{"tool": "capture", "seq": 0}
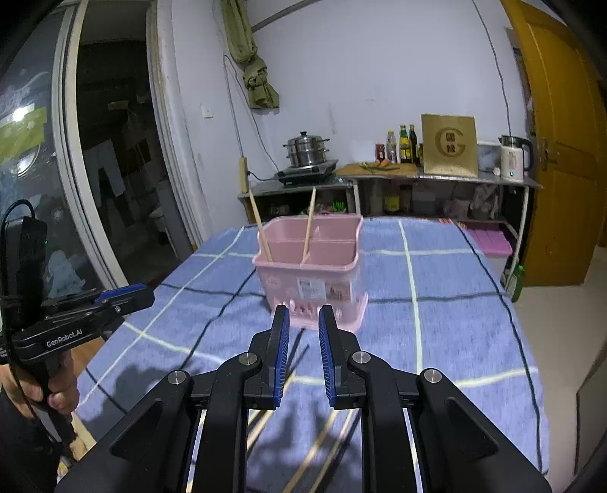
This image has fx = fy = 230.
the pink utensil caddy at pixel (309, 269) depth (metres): 0.29
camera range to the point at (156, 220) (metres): 2.31
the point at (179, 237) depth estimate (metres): 1.89
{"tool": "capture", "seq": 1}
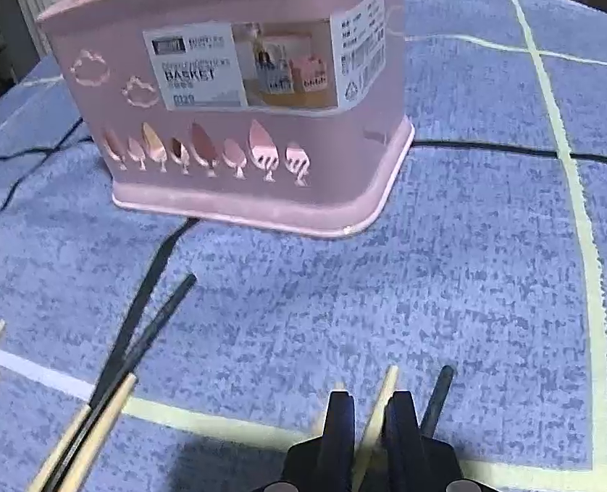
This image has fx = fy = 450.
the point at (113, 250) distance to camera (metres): 0.19
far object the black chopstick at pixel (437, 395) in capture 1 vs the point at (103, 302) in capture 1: point at (103, 302) in capture 1
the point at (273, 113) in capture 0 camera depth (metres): 1.56
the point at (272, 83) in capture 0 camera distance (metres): 1.43
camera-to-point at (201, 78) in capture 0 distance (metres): 1.01
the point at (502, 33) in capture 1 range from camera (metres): 0.31
